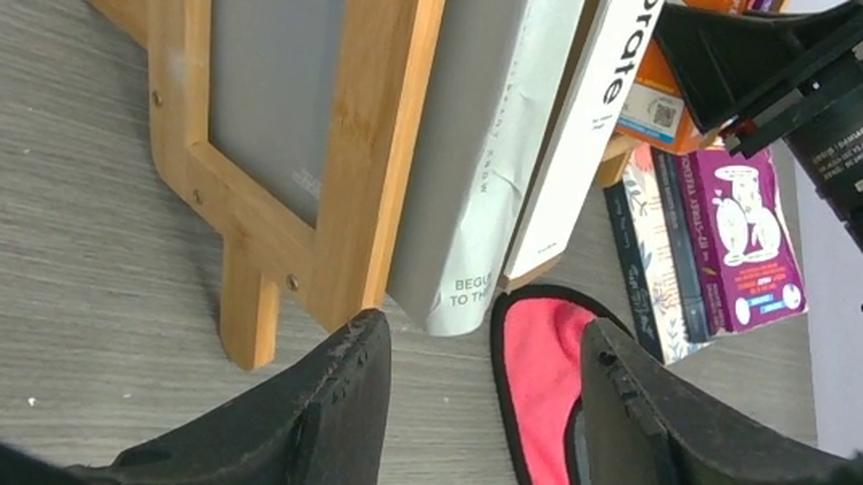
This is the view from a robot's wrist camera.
Question: The wooden rack @ [326, 260]: nearer than 30 centimeters to the end effector's fingertips?
(A) No
(B) Yes
Answer: (B) Yes

